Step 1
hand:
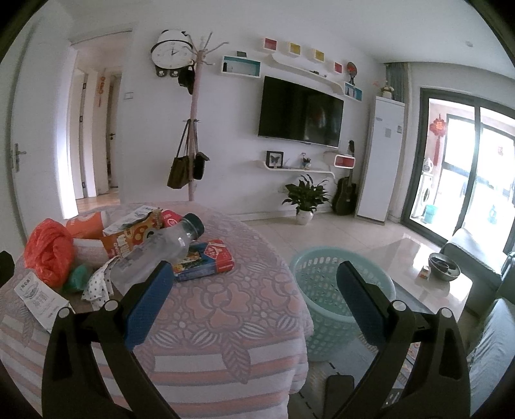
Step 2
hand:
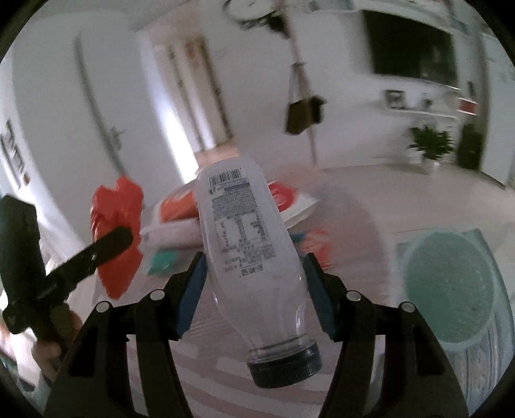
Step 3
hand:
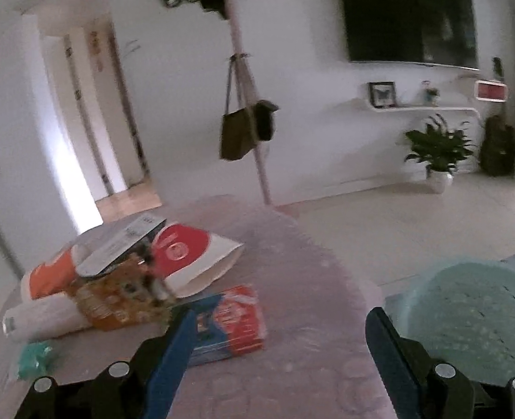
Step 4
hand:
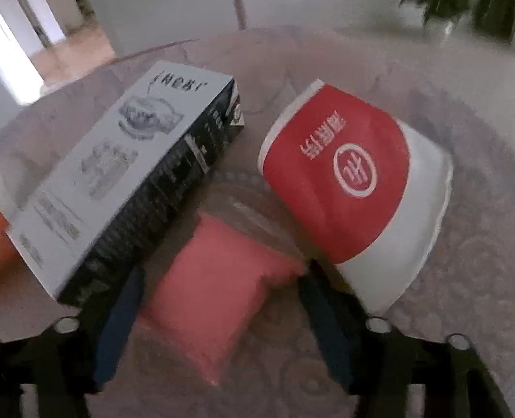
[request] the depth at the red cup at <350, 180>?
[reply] 10.5 cm.
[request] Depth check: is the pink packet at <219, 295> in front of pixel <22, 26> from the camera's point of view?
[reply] Yes.
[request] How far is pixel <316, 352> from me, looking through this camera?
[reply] 11.2 cm.
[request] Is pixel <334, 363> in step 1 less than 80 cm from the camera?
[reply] Yes.
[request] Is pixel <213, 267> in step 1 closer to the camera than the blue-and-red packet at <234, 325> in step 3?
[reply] No.
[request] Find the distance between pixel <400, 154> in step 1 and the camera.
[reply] 211.1 cm.
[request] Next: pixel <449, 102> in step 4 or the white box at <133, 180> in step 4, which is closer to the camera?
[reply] The white box at <133, 180> in step 4.
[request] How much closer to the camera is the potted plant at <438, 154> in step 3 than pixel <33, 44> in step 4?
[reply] 36.0 cm.
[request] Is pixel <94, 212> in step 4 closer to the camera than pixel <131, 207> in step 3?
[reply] Yes.
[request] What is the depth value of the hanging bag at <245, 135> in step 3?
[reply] 147.6 cm.
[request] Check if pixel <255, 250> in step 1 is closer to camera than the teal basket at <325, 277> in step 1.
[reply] Yes.
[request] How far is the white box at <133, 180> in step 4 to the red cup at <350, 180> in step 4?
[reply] 8.8 cm.
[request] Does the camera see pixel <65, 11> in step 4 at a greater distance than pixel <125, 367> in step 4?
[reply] Yes.
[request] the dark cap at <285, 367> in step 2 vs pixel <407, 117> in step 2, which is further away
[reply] Pixel <407, 117> in step 2.
